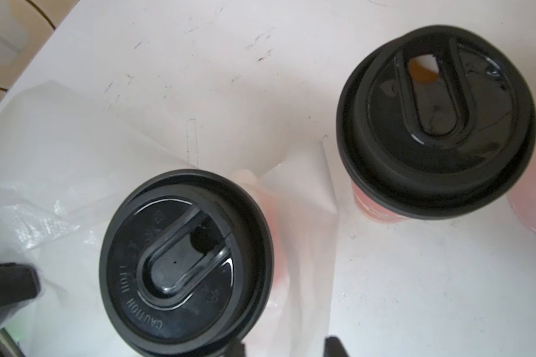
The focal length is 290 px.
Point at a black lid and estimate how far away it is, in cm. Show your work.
Position in the image: (186, 252)
Edge pixels: (99, 267), (272, 267)
Size in the image = 272 - 99 = 173 px
True size ≈ 9.1 cm
Distance = focal length * true size / size in the image = 290 * 9.1 / 173 = 15.3 cm
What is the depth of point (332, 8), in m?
0.362
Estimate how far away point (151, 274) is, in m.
0.150
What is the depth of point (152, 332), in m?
0.146
